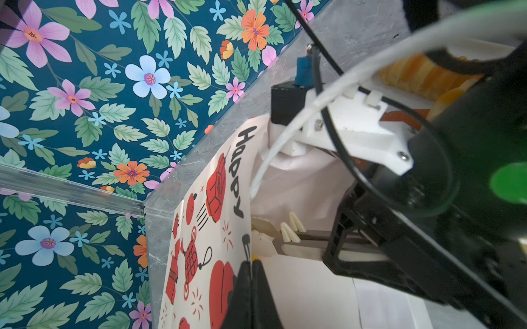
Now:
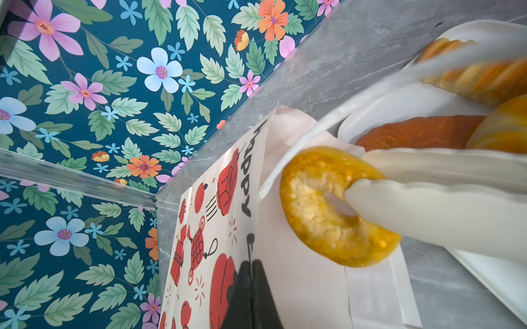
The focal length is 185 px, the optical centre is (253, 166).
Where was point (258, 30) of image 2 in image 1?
[241, 40]
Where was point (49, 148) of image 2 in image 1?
[32, 155]
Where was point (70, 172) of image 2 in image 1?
[54, 180]
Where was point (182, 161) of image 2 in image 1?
[170, 166]
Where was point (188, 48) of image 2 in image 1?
[175, 57]
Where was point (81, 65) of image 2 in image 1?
[69, 71]
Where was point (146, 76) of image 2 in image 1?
[134, 82]
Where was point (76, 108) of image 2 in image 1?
[62, 114]
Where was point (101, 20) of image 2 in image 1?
[90, 29]
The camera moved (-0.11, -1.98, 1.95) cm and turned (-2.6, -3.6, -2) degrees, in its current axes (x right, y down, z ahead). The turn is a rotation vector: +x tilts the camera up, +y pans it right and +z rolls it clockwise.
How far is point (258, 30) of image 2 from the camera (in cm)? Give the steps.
In image 1: (241, 40)
Lens distortion: small, but non-square pixels can throw off triangulation
Depth by eye ≈ 41.4 cm
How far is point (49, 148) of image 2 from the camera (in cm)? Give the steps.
In image 1: (32, 155)
Lens distortion: small
Corrected for the turn = (32, 155) rotated by (2.6, 3.6, 2) degrees = (58, 141)
Shift in x = 58 - 49 = 9 px, too small to triangulate
Depth by eye ≈ 41.6 cm
